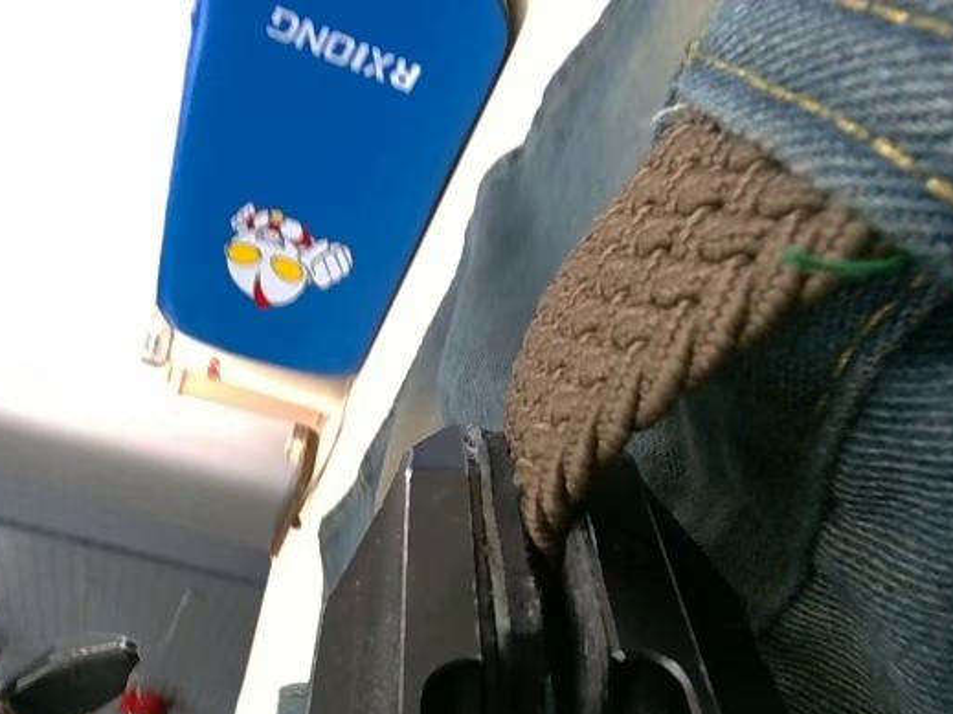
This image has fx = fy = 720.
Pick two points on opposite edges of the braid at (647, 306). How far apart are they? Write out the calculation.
True span: about 3.8 cm
Edge pixels: (507, 436), (793, 172)
Apparent span = sqrt((793 - 507)^2 + (436 - 172)^2) = 389 px
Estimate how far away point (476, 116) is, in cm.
54.0
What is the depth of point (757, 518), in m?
0.085
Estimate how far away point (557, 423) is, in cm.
6.8
